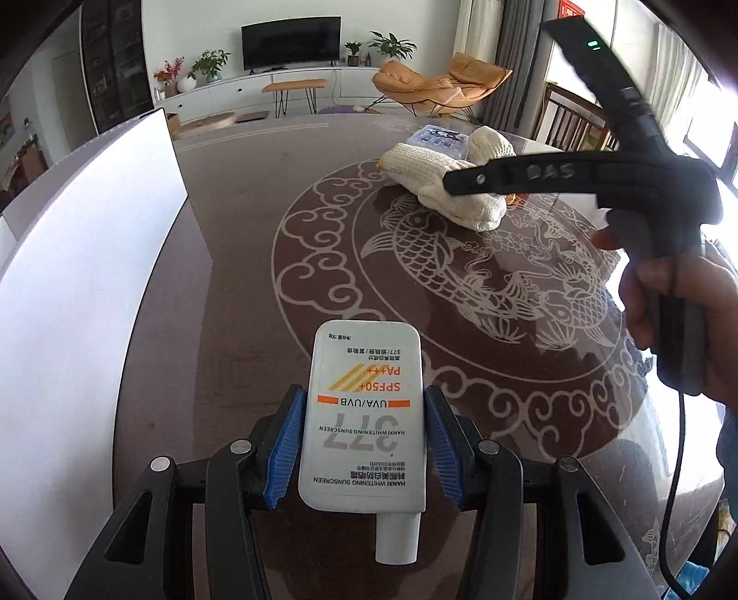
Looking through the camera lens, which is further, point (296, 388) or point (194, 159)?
point (194, 159)

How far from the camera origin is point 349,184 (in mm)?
239

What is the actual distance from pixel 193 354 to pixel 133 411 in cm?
5.2

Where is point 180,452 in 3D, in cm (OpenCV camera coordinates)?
(-8.8, 6.4, 10.7)

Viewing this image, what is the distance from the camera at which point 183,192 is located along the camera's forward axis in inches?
8.49

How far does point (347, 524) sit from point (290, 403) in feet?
0.194

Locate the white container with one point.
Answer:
(92, 259)

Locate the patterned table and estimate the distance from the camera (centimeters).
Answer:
(240, 259), 17.8 centimeters

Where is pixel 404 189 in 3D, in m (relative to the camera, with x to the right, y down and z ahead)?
(0.039, -0.120, 0.239)

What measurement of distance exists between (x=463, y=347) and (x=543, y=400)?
2.27 inches

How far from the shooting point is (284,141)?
0.999ft

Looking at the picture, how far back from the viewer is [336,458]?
0.315ft

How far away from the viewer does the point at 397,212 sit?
216 millimetres

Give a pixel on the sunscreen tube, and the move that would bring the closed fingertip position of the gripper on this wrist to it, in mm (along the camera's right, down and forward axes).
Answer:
(365, 416), offset (2, 2, -25)

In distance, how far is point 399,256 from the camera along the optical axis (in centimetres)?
18.6

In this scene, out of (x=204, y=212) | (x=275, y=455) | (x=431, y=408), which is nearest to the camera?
(x=275, y=455)

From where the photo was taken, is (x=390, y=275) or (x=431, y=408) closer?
(x=431, y=408)

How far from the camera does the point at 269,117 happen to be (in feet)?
6.061

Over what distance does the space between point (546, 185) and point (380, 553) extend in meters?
0.168

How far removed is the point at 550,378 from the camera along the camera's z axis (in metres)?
0.140
